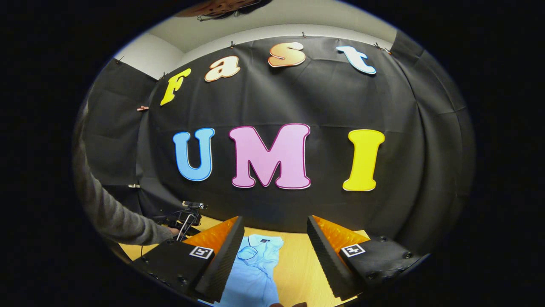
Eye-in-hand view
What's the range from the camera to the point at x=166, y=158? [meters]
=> Looks like 0.696 m.
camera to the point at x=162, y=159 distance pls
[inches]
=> Estimated at 27.9 in.
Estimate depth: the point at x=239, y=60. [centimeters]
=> Looks like 57.1 cm.
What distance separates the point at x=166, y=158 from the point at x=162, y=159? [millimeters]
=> Straight line: 69 mm.
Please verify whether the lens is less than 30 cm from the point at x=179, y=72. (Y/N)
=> N
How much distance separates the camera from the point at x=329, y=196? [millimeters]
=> Somewhere near 546 mm.
